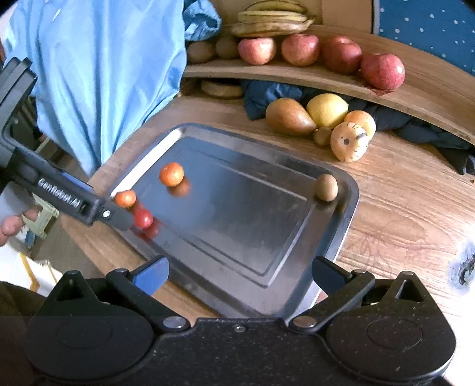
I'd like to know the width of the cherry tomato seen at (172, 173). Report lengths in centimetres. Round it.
around 3 centimetres

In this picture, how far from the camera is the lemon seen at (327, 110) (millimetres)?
around 267 millimetres

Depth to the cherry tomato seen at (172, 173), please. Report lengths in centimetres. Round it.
around 27 centimetres

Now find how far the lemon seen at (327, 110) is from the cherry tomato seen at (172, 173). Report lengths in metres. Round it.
around 0.22 metres

